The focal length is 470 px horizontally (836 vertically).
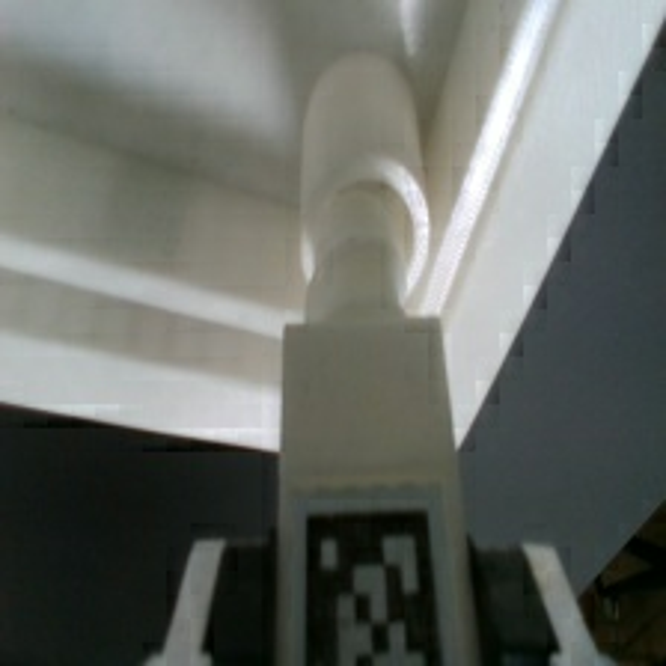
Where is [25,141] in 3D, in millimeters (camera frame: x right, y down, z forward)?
(-90, -30, 136)

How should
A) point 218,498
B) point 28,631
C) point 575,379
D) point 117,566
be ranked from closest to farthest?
point 575,379
point 218,498
point 117,566
point 28,631

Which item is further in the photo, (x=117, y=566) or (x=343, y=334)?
(x=117, y=566)

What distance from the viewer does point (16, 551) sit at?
0.252 m

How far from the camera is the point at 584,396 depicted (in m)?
0.208

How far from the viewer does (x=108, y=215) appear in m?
0.133

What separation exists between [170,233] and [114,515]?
0.139m

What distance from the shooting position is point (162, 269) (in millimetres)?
131

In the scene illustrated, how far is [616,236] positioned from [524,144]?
80 millimetres

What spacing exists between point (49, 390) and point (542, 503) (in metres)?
0.227

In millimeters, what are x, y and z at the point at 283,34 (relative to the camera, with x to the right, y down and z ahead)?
(-14, -44, 125)

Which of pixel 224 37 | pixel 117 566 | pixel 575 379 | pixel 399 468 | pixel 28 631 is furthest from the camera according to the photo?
pixel 28 631

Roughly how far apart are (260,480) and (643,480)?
7.69 inches

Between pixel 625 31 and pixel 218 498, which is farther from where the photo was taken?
pixel 218 498

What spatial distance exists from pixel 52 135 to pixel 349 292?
0.102 metres

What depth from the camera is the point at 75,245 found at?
0.127m

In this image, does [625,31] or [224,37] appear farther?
[224,37]

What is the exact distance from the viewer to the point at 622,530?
26.4 cm

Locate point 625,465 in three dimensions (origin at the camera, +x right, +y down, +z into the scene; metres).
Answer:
(0.144, 0.039, 0.235)

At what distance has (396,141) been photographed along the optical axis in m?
0.116

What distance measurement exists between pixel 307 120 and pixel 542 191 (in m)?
0.063

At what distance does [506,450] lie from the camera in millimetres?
225

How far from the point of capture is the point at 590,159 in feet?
0.361
